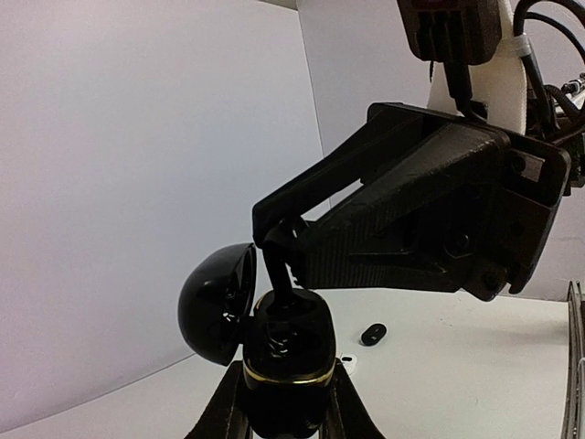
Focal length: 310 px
1. What depth does the camera see pixel (178, 333) at in inches? Roughly is fine.
26 inches or so.
2. What is the true 3D distance from pixel (178, 333) to pixel (144, 65) in inches? Roughly is fine.
approx 24 inches
3. is pixel (366, 94) behind pixel (511, 306) depth-wise
Yes.
4. How far off is pixel (123, 87) from pixel (511, 306) in inches? Roughly is fine.
Approximately 39 inches.
5. What's the range from the camera to pixel (442, 25) in inches? Roughly is fine.
The depth is 3 inches.
6. How far off is pixel (144, 65) from whoever took this picture in inches? Roughly is fine.
Close to 23 inches.
7. Am I right that pixel (47, 138) is closer to the camera than pixel (123, 87), or not?
Yes.
